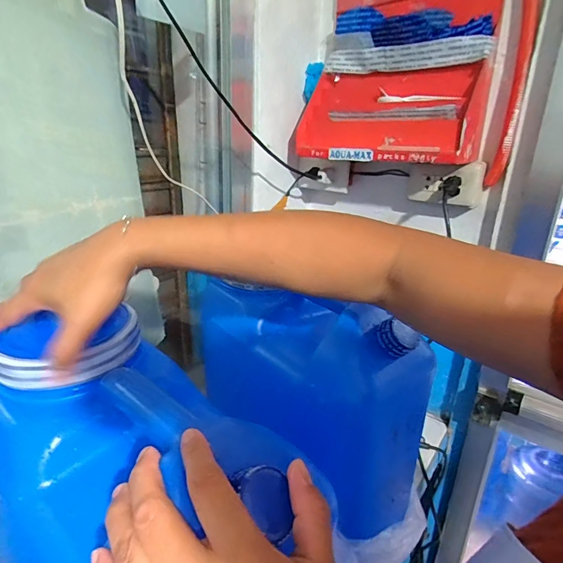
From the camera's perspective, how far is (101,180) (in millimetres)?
545

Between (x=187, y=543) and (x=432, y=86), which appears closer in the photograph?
(x=187, y=543)

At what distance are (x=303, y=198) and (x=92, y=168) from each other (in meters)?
0.49

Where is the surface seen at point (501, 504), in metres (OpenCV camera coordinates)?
(0.851, 0.864, 1.500)

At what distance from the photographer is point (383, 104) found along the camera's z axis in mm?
692

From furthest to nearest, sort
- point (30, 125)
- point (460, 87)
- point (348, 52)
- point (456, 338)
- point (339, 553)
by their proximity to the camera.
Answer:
point (348, 52) → point (460, 87) → point (30, 125) → point (339, 553) → point (456, 338)

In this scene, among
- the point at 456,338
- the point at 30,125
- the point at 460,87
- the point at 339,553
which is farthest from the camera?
the point at 460,87

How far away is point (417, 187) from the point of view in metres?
0.76

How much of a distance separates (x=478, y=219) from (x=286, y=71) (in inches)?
18.57

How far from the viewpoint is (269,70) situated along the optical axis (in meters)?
0.73

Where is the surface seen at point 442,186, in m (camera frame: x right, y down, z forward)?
(0.290, -0.171, 0.698)

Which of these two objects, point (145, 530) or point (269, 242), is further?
point (269, 242)

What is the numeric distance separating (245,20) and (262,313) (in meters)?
0.52

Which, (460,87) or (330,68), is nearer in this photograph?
(460,87)

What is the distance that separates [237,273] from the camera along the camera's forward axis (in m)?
0.32

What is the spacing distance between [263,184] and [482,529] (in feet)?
5.23

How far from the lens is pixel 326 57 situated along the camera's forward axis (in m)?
0.79

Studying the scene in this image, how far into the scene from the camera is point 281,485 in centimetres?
21.1

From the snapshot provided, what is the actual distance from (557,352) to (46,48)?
0.59 meters

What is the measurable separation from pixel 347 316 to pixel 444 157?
0.36m

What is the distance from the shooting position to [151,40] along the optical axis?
76.4 cm

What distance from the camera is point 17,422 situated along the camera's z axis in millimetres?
296

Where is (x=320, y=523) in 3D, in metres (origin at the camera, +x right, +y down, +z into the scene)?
(0.020, 0.124, 0.199)
